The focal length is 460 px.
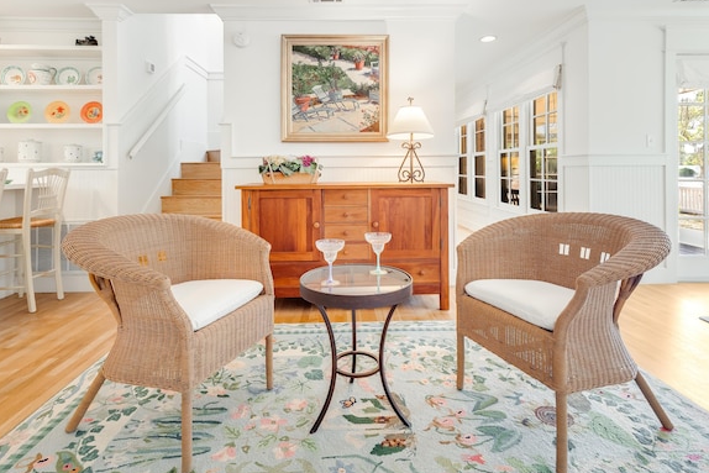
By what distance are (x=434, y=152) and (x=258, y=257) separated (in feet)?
7.83

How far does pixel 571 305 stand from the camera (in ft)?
4.66

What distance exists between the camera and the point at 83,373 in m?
2.24

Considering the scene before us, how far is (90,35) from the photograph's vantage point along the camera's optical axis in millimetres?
4102

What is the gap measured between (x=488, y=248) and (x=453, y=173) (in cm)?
202

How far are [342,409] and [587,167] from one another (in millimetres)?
3355

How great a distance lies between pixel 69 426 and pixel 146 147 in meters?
3.29

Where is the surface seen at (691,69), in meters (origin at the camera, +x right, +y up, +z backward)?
(3.01, 1.49, -4.04)

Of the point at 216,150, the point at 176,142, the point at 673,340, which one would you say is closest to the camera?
the point at 673,340

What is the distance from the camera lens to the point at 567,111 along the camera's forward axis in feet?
14.4

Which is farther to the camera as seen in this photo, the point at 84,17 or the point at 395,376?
the point at 84,17

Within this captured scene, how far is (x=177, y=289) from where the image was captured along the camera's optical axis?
73.7 inches

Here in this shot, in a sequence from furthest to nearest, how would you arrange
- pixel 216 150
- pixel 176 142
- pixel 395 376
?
pixel 216 150 > pixel 176 142 > pixel 395 376

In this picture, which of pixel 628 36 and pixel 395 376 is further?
pixel 628 36

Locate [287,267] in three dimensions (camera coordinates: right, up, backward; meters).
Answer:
(-0.49, -0.22, -3.32)

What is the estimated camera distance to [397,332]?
280 centimetres

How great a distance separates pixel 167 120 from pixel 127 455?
13.3 ft

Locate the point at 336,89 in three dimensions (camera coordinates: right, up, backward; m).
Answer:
(-0.15, 1.26, -3.87)

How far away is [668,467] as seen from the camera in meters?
1.44

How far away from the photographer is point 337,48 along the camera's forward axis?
387cm

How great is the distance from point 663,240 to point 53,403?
2.44 meters

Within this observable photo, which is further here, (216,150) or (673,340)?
(216,150)

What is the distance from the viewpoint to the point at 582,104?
4.12 meters
